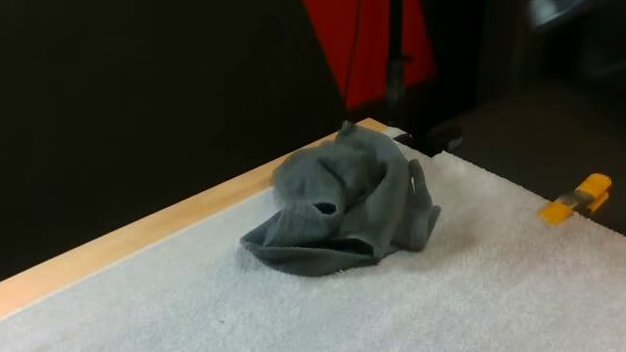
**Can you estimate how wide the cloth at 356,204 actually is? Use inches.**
Looks like 7 in.

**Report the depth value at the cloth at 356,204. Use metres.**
About 0.69 m.

